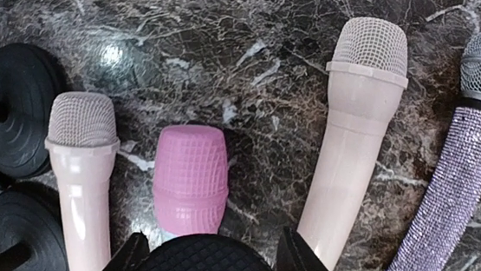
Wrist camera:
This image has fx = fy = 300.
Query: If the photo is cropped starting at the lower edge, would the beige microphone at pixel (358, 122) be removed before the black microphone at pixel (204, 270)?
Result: No.
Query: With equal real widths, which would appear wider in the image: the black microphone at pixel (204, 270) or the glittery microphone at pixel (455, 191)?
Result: The black microphone.
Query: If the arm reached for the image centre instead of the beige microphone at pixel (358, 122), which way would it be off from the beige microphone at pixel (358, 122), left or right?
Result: Left.
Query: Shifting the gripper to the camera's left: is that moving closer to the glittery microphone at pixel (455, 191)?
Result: No.
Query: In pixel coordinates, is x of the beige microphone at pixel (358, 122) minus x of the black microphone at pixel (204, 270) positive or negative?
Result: Positive.
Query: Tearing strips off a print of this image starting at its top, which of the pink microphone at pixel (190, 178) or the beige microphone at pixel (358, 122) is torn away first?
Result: The beige microphone.
